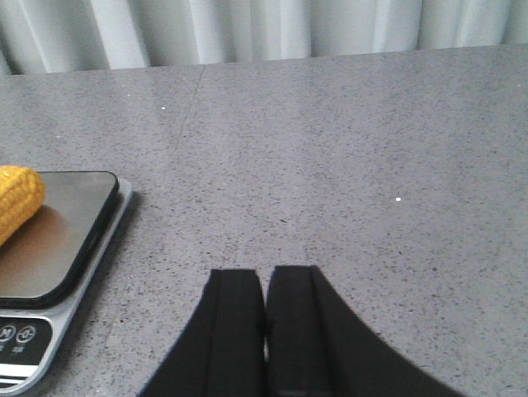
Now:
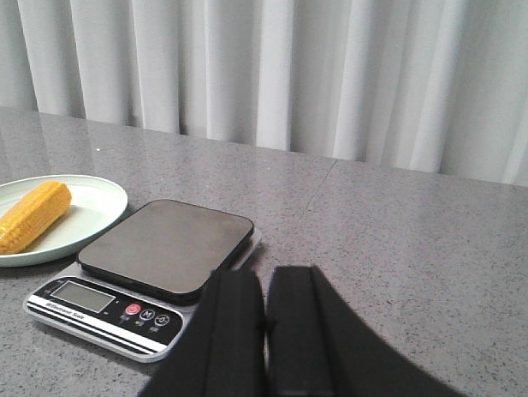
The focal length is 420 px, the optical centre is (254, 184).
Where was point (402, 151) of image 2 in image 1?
[271, 40]
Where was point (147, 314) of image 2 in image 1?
[6, 332]
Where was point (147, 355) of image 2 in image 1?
[16, 385]
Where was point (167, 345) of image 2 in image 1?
[37, 364]
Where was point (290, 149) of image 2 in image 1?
[150, 64]
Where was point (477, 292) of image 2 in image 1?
[365, 182]
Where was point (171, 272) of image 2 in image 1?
[23, 271]
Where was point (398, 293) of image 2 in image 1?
[290, 207]
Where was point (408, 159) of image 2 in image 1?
[278, 47]
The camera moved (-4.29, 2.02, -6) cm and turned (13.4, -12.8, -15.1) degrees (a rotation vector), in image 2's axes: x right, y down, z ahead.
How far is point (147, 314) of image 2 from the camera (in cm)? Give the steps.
In image 1: (6, 332)
Lens distortion: small
With the camera's turn undone = (6, 332) rotated by (-13.4, 12.8, 15.1) degrees = (62, 369)
Shift in x = 62 - 147 = -85 px
Pixels from centre = 62 - 254 = -192 px
Depth = (focal length * move right - pixels from centre * move ahead) / shift = (420 * (-4.29) - (-192) * (-6)) / (-85) = (-1801.8 - 1152) / (-85) = -2953.8 / (-85) = 34.8 cm
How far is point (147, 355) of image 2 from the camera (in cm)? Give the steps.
In image 1: (16, 385)
Lens distortion: small
With the camera's turn undone = (16, 385) rotated by (-13.4, 12.8, 15.1) degrees = (50, 427)
Shift in x = 50 - 147 = -97 px
Pixels from centre = 50 - 254 = -204 px
Depth = (focal length * move right - pixels from centre * move ahead) / shift = (420 * (-4.29) - (-204) * (-6)) / (-97) = (-1801.8 - 1224) / (-97) = -3025.8 / (-97) = 31.2 cm
